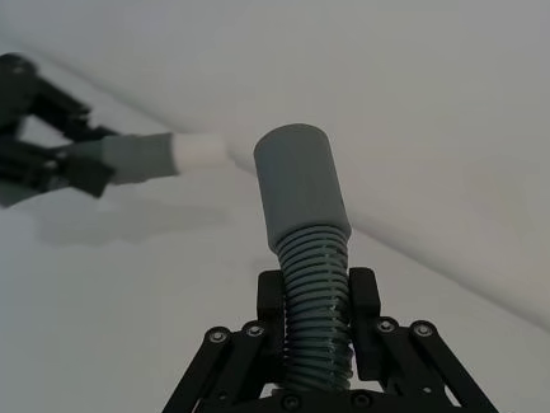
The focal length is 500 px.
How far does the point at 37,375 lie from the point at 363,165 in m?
0.273

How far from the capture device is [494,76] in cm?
30.8

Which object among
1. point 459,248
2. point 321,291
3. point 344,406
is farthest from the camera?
point 459,248

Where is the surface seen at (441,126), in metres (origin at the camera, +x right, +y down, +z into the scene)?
(0.116, -0.056, 0.347)

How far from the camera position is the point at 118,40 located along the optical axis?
1.780 feet

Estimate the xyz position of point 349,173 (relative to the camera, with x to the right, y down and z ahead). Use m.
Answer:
(0.063, -0.027, 0.419)

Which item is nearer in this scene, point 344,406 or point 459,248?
point 344,406

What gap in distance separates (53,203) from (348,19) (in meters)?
0.266

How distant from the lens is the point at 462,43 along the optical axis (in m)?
0.312

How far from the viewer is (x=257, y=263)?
0.371 meters

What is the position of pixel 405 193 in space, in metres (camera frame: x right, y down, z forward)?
(0.103, -0.010, 0.390)

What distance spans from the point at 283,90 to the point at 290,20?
0.058 metres

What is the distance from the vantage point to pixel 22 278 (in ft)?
1.111

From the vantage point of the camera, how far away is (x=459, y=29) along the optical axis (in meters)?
0.311

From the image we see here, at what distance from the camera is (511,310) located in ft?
1.165

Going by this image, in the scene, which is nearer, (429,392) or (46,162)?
(429,392)

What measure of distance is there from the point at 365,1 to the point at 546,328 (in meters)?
0.266

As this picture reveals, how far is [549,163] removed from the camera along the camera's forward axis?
1.014 feet

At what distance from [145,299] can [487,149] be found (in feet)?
0.824

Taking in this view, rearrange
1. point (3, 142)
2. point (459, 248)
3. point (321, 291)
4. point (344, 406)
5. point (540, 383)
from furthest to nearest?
1. point (459, 248)
2. point (540, 383)
3. point (3, 142)
4. point (321, 291)
5. point (344, 406)

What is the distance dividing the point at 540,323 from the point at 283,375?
0.278m

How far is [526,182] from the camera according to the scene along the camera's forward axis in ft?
1.062

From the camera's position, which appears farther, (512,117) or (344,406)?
(512,117)
